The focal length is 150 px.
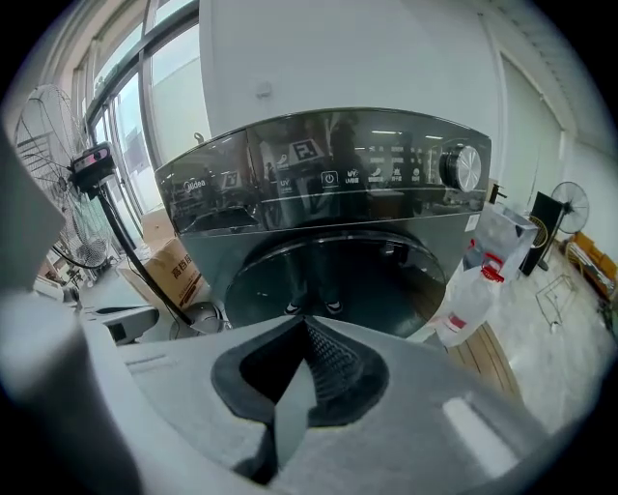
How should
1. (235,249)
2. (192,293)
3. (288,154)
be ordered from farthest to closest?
(192,293) → (235,249) → (288,154)

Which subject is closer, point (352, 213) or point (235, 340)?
point (235, 340)

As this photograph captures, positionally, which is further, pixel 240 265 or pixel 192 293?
pixel 192 293

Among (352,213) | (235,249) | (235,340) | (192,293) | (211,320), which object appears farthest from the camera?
(192,293)

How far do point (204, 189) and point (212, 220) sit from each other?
4.8 centimetres

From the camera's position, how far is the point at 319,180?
0.514 feet

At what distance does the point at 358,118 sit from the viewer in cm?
12.0

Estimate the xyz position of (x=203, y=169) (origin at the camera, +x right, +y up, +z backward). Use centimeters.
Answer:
(-13.8, 10.0, -15.9)

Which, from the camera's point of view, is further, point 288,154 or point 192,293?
point 192,293

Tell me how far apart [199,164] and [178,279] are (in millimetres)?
1109

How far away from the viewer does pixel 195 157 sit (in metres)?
0.15

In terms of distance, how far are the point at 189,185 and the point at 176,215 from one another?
7.4 centimetres

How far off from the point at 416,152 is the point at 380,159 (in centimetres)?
4.9

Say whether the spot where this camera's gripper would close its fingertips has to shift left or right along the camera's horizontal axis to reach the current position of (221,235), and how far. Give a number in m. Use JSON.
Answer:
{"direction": "left", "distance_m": 0.126}

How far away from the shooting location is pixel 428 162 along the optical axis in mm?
134

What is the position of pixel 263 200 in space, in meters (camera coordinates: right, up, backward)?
(-0.054, 0.055, -0.175)

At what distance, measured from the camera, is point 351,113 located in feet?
0.39

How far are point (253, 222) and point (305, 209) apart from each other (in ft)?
0.25

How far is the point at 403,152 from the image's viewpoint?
13.2 cm

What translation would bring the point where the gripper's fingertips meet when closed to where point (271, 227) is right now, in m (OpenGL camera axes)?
(-0.039, 0.075, -0.087)

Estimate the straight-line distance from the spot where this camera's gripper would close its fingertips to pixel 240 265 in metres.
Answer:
0.17

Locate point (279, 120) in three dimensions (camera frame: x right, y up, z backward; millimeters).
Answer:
(-28, 132, -126)

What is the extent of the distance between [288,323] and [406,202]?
19.1 centimetres

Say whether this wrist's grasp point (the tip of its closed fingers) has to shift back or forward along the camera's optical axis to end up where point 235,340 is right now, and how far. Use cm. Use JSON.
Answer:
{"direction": "back", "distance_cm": 4.0}

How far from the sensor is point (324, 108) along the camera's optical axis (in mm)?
118

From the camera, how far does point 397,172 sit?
145mm

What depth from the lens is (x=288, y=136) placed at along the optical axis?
0.14 metres
